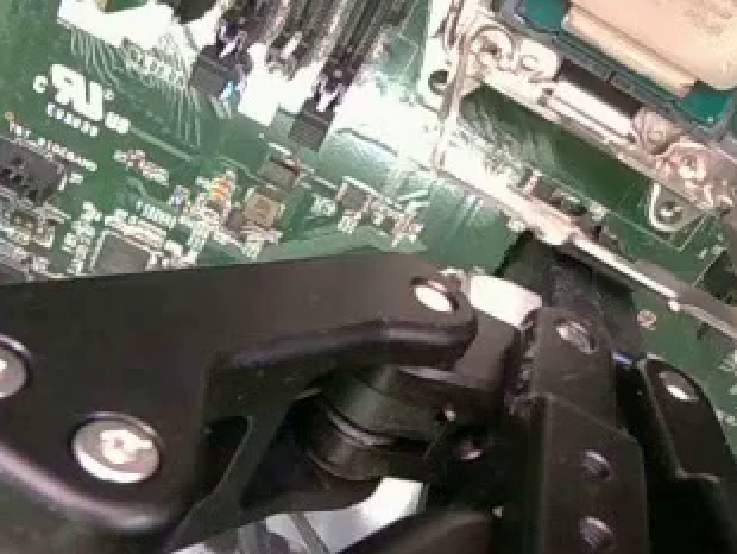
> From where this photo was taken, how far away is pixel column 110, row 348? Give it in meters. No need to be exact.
0.08 m.
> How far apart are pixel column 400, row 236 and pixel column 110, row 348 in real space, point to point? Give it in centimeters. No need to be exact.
That's roughly 13 cm.
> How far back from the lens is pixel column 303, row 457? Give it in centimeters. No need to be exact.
I'd say 11 cm.
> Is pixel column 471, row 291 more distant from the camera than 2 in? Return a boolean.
true
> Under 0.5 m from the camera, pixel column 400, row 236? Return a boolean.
true
